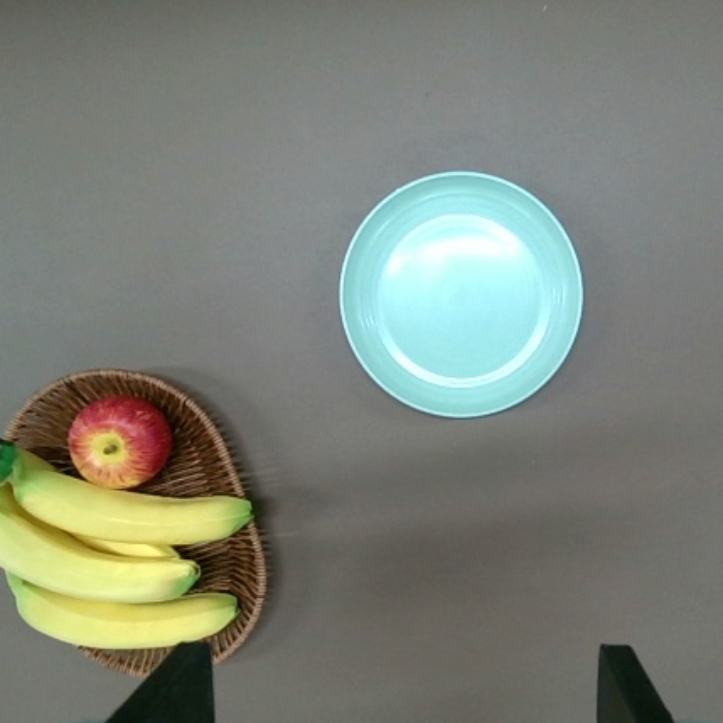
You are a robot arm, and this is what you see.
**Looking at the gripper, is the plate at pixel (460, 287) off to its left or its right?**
right

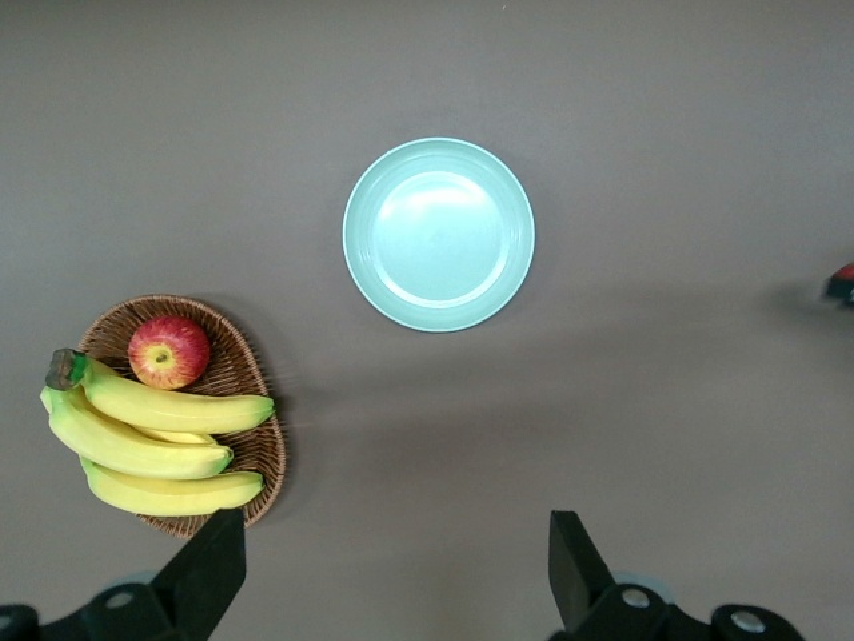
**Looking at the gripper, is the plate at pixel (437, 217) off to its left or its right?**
right

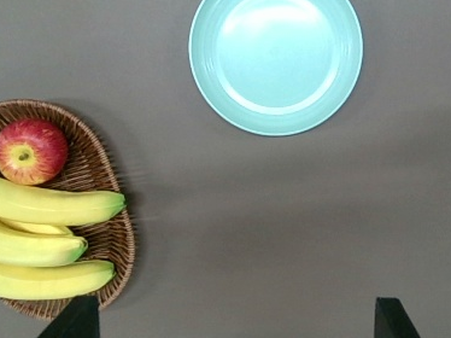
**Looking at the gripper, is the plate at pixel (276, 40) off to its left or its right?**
right

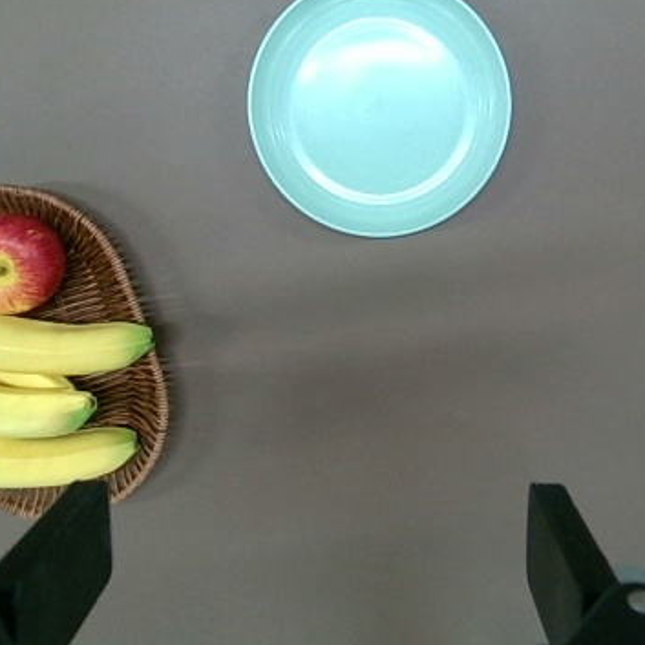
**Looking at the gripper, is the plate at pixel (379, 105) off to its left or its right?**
right

